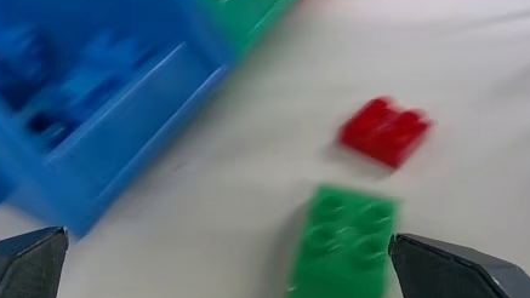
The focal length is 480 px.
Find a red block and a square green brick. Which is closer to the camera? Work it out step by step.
Red block: pixel (383, 131), depth ≈ 21.5 cm
Square green brick: pixel (337, 279), depth ≈ 16.0 cm
Comparison: 16.0 < 21.5
Answer: square green brick
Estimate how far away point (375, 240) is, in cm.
16.6
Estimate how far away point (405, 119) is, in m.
0.219
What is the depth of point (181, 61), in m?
0.202
